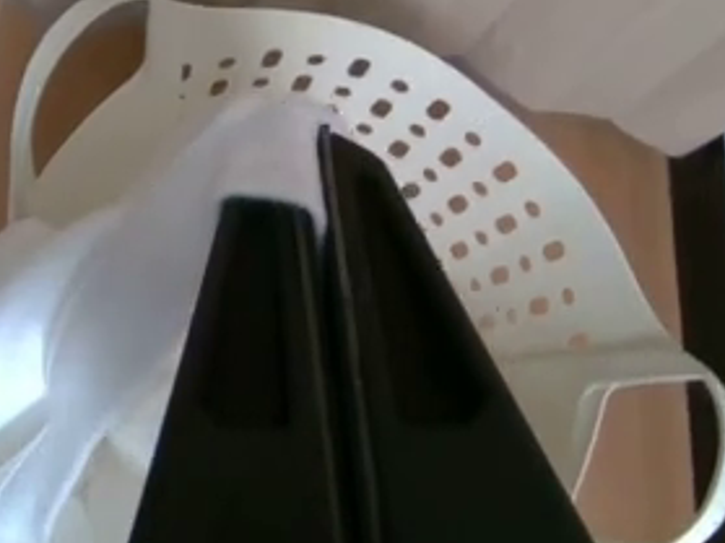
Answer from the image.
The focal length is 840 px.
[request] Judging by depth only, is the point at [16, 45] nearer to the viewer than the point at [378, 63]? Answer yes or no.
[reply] No.
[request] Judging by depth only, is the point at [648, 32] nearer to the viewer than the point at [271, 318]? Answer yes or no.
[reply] No.
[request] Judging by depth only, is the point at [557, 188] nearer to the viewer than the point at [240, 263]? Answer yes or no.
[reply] No.
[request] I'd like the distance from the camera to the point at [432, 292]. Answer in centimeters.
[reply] Approximately 9.1 centimeters.
